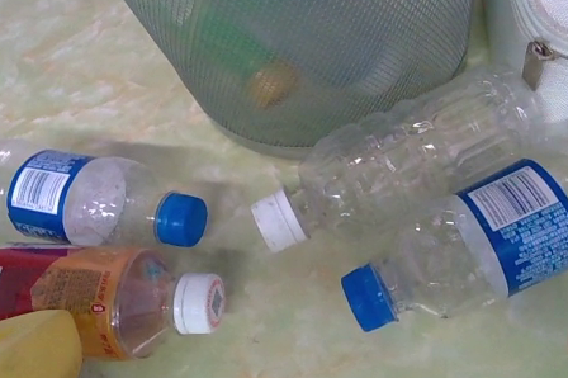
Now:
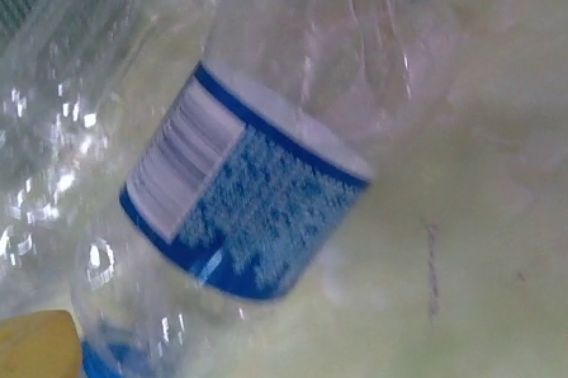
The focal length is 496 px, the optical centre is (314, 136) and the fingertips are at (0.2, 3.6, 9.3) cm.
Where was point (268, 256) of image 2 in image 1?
[531, 267]
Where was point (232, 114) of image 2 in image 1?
[553, 193]
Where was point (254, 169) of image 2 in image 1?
[552, 222]
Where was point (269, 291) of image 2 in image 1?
[516, 285]
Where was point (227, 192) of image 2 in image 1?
[535, 225]
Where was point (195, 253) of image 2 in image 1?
[504, 241]
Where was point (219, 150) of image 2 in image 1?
[540, 204]
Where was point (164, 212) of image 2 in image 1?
[495, 217]
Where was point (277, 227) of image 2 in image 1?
[545, 256]
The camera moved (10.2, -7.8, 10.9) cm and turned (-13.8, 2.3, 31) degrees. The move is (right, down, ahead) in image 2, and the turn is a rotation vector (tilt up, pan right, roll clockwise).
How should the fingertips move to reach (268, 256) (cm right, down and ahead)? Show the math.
In image 1: (531, 267)
Lens distortion: small
With the camera's turn undone = (531, 267) rotated by (13.8, -2.3, -31) degrees = (512, 28)
Shift in x = 512 - 268 = 244 px
Pixels from centre = 512 - 314 = 198 px
Depth = (focal length * move right - pixels from centre * move ahead) / shift = (496 * 10.2 - 198 * 10.9) / 244 = (5059.2 - 2158.2) / 244 = 2901 / 244 = 11.9 cm
Right of the camera = (x - centre x) * depth / focal length = (268 - 314) * 11.9 / 496 = -1.1 cm
Down from the camera = (y - centre y) * depth / focal length = (256 - 136) * 11.9 / 496 = 2.9 cm
From the fingertips = (right, down, depth) - fingertips = (-1.1, 2.9, 11.9) - (0.2, 3.6, 9.3) = (-1.3, -0.7, 2.6) cm
Would closing now pinch that exact spot? no
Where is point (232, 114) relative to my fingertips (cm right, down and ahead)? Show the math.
In image 1: (553, 193)
Lens distortion: small
With the camera's turn undone = (553, 193) rotated by (13.8, -2.3, -31) degrees = (500, -50)
Shift in x = 500 - 232 = 268 px
Pixels from centre = 500 - 314 = 186 px
Depth = (focal length * move right - pixels from centre * move ahead) / shift = (496 * 10.2 - 186 * 10.9) / 268 = (5059.2 - 2027.4) / 268 = 3031.8 / 268 = 11.3 cm
Right of the camera = (x - centre x) * depth / focal length = (232 - 314) * 11.3 / 496 = -1.9 cm
Down from the camera = (y - centre y) * depth / focal length = (114 - 136) * 11.3 / 496 = -0.5 cm
From the fingertips = (right, down, depth) - fingertips = (-1.9, -0.5, 11.3) - (0.2, 3.6, 9.3) = (-2.1, -4.1, 2.0) cm
Would closing now pinch that exact spot? no
